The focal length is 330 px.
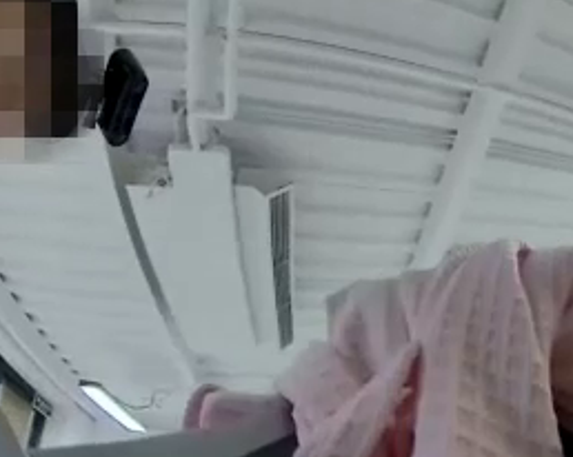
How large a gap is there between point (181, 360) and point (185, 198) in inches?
70.67

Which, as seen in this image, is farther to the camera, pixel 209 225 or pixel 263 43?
pixel 209 225

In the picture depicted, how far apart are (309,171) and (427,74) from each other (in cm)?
79.1

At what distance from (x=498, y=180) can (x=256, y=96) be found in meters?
1.448

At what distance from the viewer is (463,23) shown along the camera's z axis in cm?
120.5

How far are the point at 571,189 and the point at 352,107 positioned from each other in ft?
5.368

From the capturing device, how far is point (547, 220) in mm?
1902

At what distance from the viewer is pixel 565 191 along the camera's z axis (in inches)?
67.46

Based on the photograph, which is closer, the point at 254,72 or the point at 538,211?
the point at 254,72

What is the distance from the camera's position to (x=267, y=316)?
7.015ft

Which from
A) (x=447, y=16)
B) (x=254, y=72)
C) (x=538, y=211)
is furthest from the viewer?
(x=538, y=211)

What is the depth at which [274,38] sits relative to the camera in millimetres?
1409

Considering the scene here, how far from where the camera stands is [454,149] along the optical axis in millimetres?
1597

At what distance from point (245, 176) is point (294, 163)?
11.93 inches

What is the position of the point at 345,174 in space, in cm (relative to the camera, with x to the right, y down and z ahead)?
(30.2, -29.2, 182.4)

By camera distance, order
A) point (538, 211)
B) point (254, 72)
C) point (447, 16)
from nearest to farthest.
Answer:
1. point (447, 16)
2. point (254, 72)
3. point (538, 211)

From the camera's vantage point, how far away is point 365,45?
4.472 ft

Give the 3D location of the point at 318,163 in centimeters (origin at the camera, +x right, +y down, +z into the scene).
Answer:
(15.6, -34.0, 179.7)

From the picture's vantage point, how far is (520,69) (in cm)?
115.5

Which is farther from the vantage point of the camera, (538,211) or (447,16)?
(538,211)

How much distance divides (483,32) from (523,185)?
1.051 metres

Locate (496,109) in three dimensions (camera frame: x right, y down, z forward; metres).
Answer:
(0.922, -0.570, 1.288)

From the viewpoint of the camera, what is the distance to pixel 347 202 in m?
1.954
